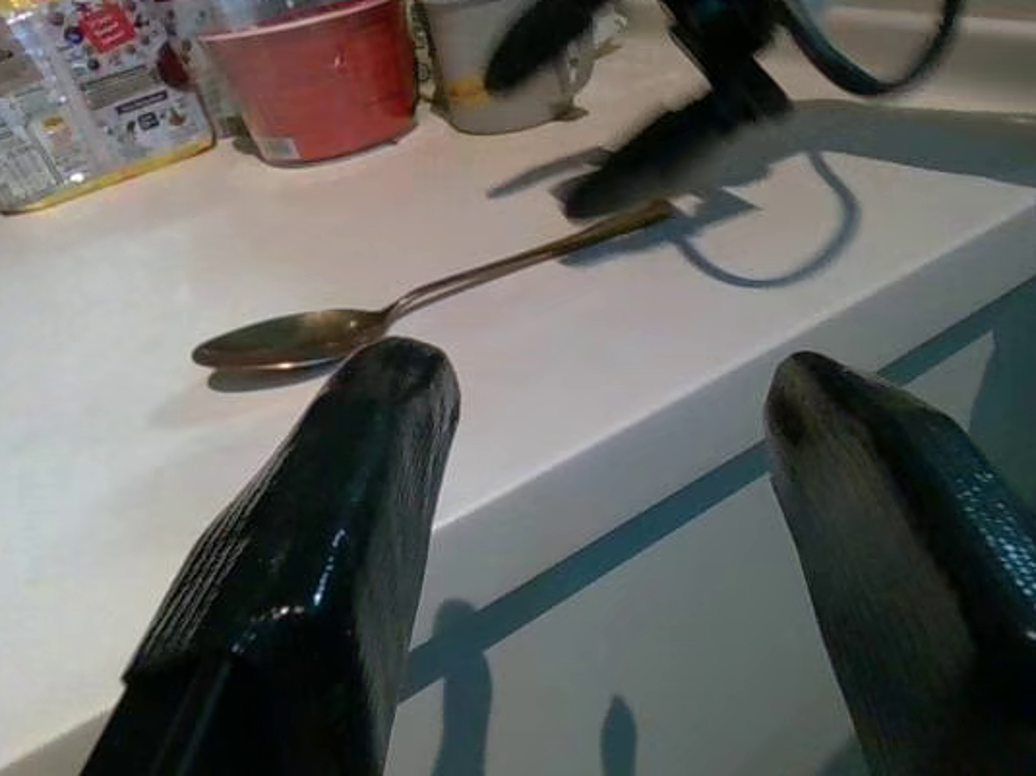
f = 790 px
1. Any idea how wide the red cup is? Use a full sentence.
Side to side, the width of the red cup is about 10.5 centimetres.
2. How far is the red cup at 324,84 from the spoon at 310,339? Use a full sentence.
The red cup at 324,84 and the spoon at 310,339 sit about 22.4 centimetres from each other.
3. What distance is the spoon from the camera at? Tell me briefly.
The camera is separated from the spoon by 27.8 centimetres.
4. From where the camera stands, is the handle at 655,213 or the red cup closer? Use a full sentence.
Between the handle at 655,213 and the red cup, the one closer to the camera is the handle.
